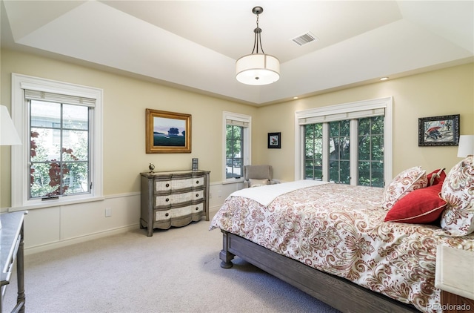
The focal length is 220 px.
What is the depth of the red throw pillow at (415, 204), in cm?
140.6
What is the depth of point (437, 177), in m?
1.867
